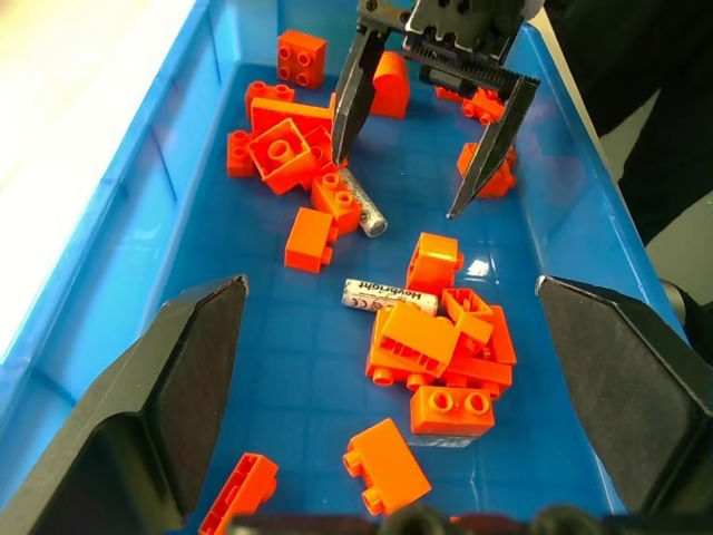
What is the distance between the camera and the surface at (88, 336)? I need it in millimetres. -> 150 mm.
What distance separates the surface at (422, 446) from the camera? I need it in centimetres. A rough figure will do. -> 18 cm.
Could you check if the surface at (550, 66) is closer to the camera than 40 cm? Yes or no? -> Yes.
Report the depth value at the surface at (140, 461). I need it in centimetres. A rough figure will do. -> 6 cm.
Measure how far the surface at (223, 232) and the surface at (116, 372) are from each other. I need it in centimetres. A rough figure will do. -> 17 cm.
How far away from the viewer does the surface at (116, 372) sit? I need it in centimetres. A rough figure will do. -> 6 cm.
